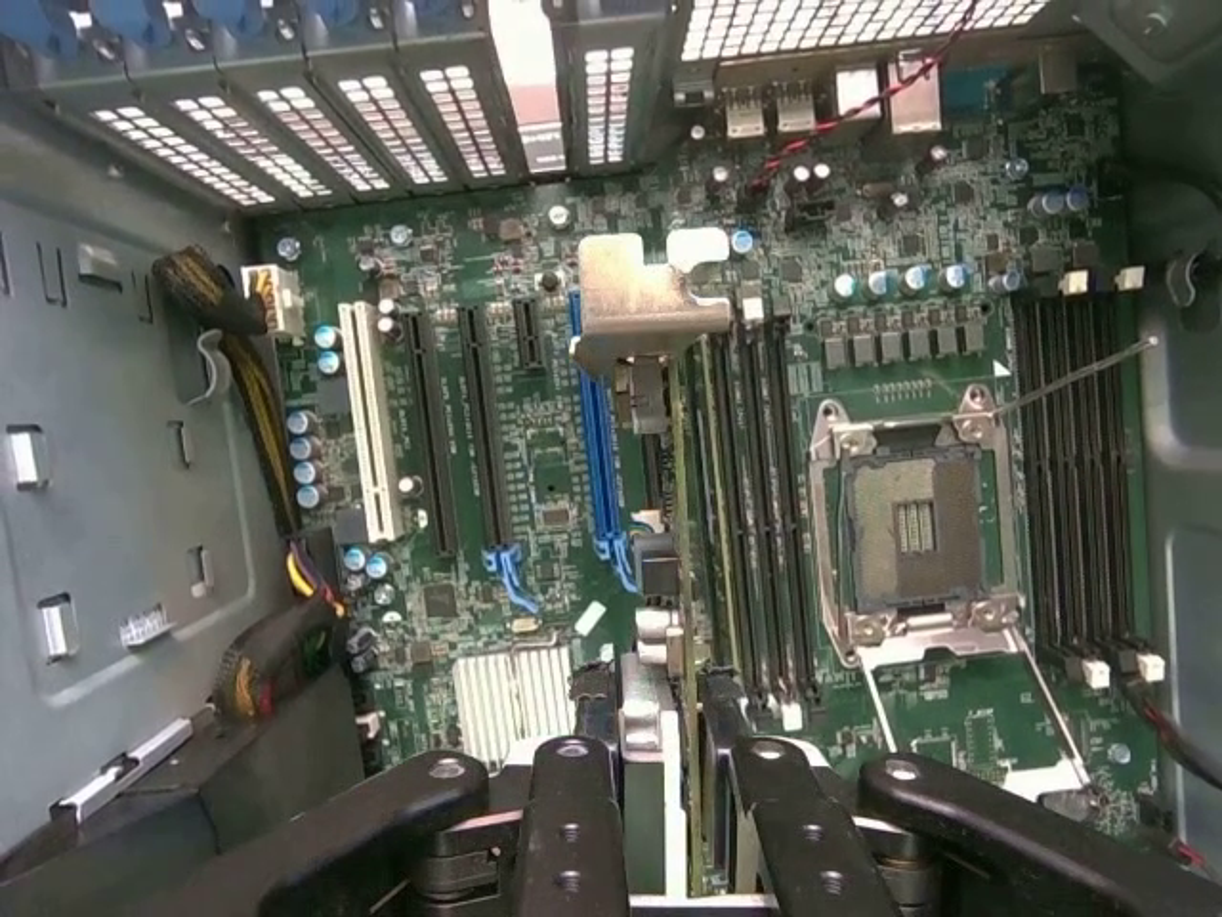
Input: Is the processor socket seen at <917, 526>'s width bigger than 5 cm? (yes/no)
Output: yes
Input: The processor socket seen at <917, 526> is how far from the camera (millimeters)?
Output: Measured from the camera, the processor socket seen at <917, 526> is 283 mm away.
